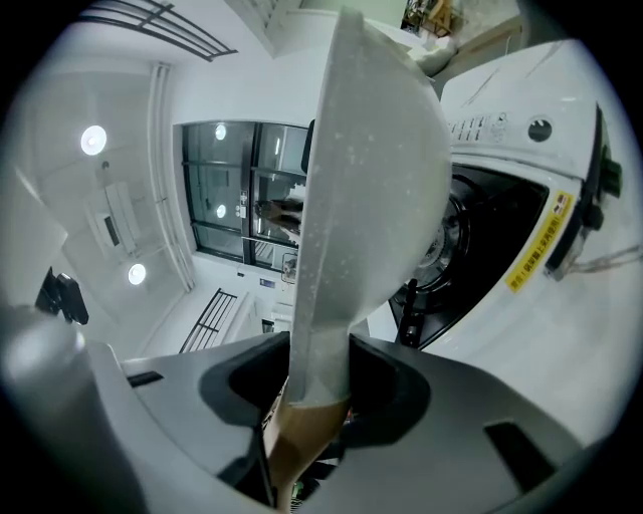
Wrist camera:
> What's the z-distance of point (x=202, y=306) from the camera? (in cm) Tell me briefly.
Point (x=202, y=306) lies at roughly 379 cm from the camera.
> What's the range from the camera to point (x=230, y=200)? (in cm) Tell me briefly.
The range from the camera to point (x=230, y=200) is 307 cm.
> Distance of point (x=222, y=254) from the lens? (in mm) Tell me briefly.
The distance between the lens and point (x=222, y=254) is 4038 mm.
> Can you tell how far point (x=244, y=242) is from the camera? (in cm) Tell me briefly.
Point (x=244, y=242) is at a depth of 362 cm.
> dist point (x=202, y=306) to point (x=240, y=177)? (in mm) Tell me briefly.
The segment joining point (x=202, y=306) and point (x=240, y=177) has a length of 3785 mm.
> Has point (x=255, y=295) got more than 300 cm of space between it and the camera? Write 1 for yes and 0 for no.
1
